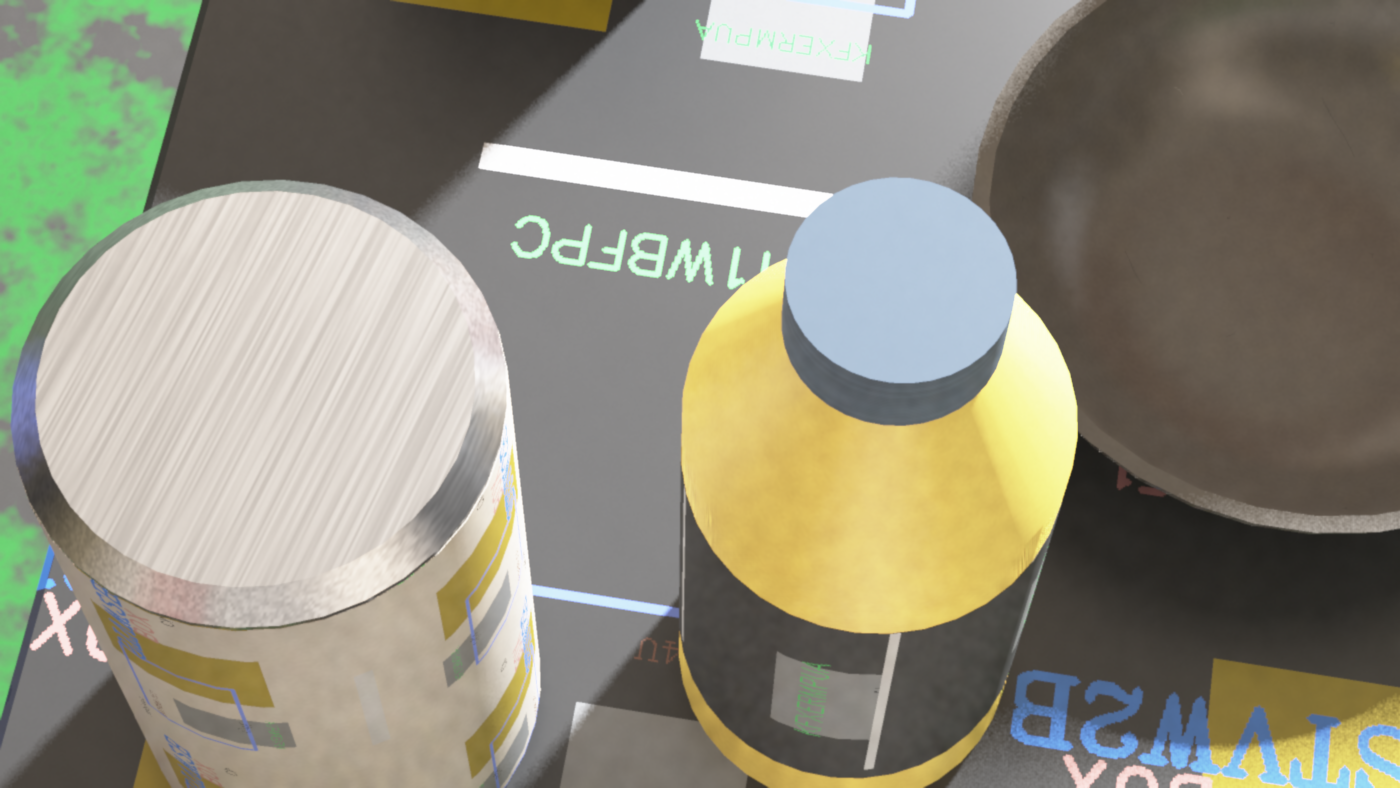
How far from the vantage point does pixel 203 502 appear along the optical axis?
15.01 inches

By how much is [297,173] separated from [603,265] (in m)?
0.060

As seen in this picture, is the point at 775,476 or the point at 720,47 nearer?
the point at 775,476

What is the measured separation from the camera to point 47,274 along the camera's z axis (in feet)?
4.651

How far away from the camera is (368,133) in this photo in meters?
0.546

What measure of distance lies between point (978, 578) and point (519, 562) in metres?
0.070

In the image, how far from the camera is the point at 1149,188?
1.765ft

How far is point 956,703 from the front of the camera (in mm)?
458

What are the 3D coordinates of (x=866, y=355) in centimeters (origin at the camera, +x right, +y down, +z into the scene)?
(2.1, -0.5, 37.5)

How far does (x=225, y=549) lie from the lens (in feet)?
1.242

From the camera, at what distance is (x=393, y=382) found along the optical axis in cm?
38.9

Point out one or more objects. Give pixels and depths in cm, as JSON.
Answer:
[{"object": "bottle", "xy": [867, 493], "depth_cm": 39.5}]

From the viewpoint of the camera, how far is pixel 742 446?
40.4 cm

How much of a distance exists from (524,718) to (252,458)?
108 mm

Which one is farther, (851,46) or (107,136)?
(107,136)

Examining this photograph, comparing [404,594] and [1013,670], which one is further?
[1013,670]

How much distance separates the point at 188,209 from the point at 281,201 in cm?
1.3

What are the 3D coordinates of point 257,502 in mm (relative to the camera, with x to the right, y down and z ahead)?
(-57, 14, 381)
